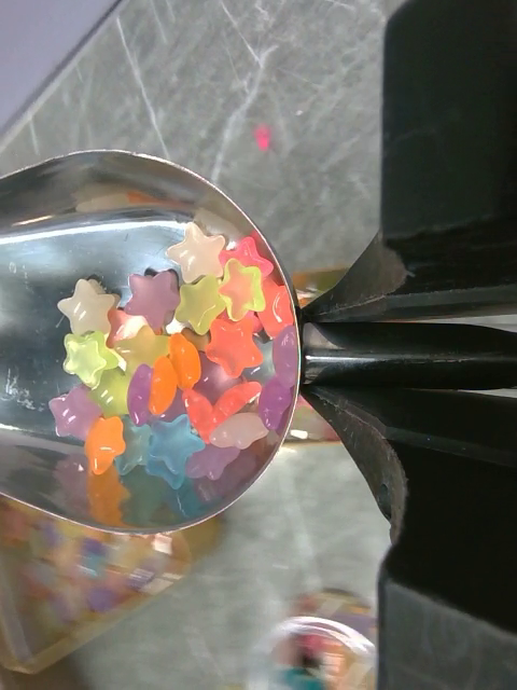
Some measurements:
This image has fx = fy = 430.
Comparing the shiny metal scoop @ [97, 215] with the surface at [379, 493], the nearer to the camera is the surface at [379, 493].
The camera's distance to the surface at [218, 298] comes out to 5.2 in.
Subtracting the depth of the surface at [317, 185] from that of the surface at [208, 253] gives -8.5 in.
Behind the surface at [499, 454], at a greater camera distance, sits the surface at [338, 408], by 1.5 in.
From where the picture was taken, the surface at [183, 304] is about 5.4 in away.
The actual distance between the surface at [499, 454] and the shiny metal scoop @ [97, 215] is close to 5.0 in.
